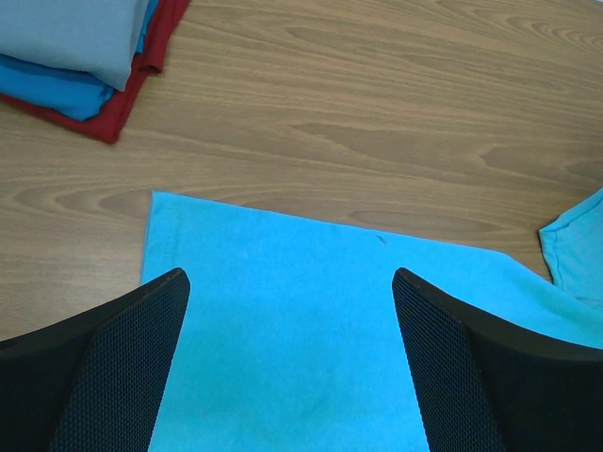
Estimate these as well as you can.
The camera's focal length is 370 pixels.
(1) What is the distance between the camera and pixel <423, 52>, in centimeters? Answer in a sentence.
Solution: The distance from the camera to pixel <423, 52> is 36.5 centimeters.
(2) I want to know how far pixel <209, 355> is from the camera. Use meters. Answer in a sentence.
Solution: The estimated depth of pixel <209, 355> from the camera is 0.255 meters.
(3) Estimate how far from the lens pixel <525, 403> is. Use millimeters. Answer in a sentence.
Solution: The estimated depth of pixel <525, 403> from the camera is 61 millimeters.
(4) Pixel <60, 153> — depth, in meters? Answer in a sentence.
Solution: Looking through the camera, pixel <60, 153> is about 0.256 meters away.
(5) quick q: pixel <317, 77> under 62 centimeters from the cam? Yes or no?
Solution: Yes.
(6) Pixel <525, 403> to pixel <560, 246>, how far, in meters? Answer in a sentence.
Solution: Pixel <525, 403> and pixel <560, 246> sit about 0.368 meters from each other.
